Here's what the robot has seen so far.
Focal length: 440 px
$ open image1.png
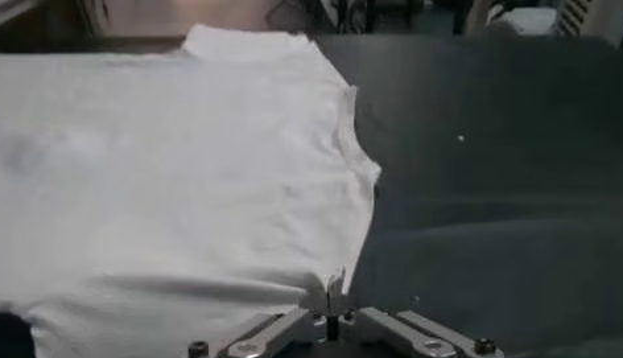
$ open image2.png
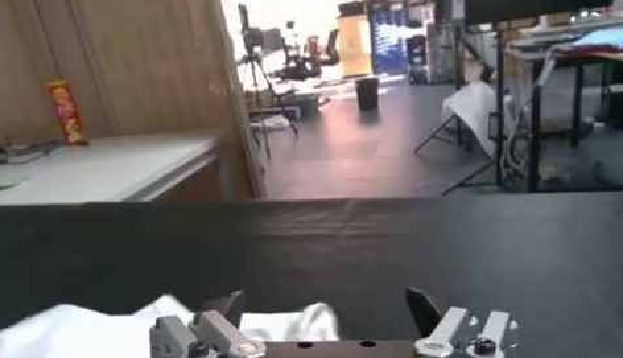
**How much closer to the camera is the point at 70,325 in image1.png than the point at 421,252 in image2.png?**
0.216 m

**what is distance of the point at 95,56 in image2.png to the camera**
1.548 m

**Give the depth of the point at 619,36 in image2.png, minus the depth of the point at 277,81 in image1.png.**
0.963 m

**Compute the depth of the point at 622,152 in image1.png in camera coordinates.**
0.447 m

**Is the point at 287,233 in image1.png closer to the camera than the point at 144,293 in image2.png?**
yes

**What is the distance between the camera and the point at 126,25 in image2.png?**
1.495 m

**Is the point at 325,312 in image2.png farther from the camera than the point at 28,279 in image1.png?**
yes

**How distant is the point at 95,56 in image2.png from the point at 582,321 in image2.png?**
1.647 m

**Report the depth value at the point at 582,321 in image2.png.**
0.345 m

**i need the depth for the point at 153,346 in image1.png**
0.261 m

